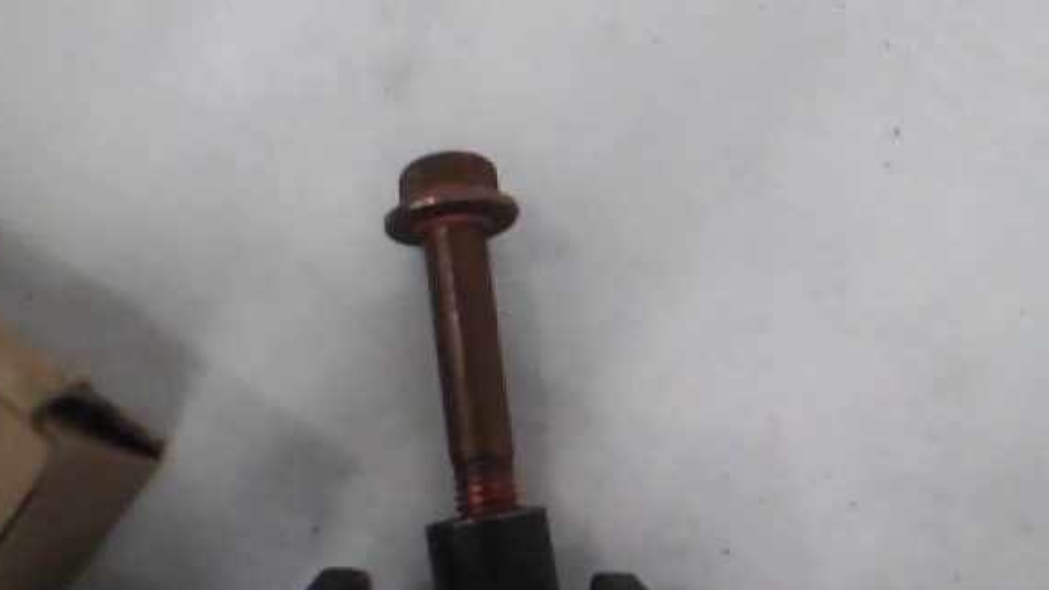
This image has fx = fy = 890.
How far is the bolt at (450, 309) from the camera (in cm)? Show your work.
Real size ≈ 4.5 cm
Edges: (450, 460), (452, 153)
Apparent size = √((452 - 450)² + (460 - 153)²) = 307 px
Depth = focal length × real size / apparent size = 890 × 4.5 / 307 = 13.0 cm
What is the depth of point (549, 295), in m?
0.144
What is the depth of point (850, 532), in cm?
14.0
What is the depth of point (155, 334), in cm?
14.1
